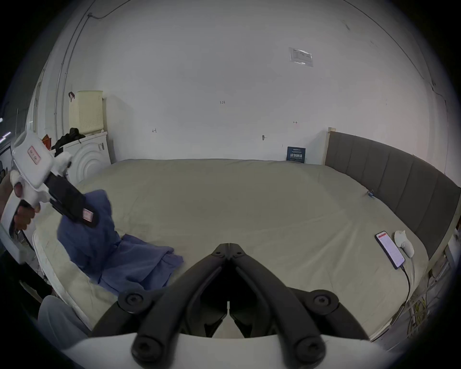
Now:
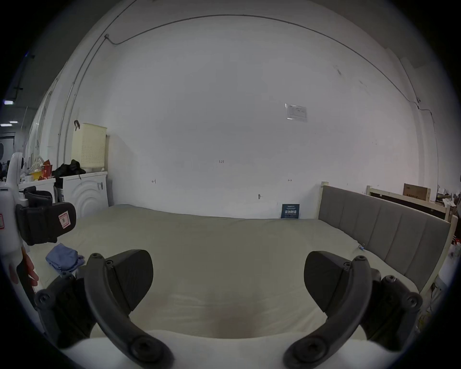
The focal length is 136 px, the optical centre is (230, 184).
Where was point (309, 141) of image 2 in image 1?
[315, 86]
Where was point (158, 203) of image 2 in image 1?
[160, 152]
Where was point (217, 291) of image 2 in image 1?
[216, 219]
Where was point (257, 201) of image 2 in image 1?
[261, 142]
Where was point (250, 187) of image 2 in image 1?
[253, 127]
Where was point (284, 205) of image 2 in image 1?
[289, 148]
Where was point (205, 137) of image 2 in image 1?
[204, 80]
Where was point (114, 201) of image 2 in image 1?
[117, 158]
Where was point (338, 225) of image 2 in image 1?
[345, 171]
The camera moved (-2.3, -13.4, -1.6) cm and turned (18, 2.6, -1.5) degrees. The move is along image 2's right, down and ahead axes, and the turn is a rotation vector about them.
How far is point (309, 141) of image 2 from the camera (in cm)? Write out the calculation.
Same point in image 1: (315, 86)
Lens distortion: too large to triangulate
Depth ≈ 108.9 cm
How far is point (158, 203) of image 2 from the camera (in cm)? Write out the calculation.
Same point in image 1: (160, 152)
Lens distortion: too large to triangulate
Depth ≈ 118.7 cm
